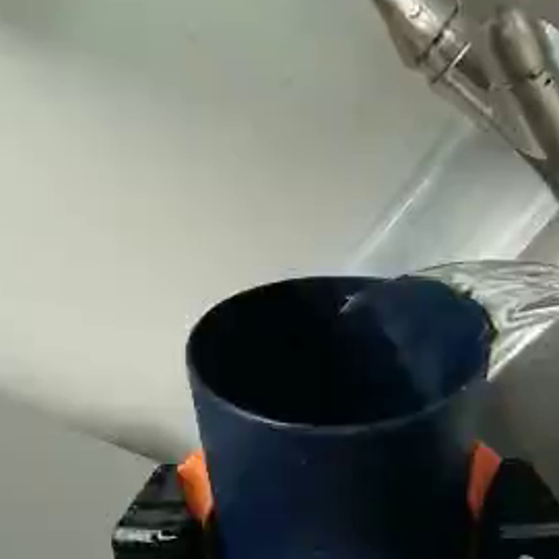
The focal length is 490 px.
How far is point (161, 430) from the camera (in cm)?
60.7
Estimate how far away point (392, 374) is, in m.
0.16
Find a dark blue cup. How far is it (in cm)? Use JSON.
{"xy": [339, 405], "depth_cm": 16.4}
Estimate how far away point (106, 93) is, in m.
0.39
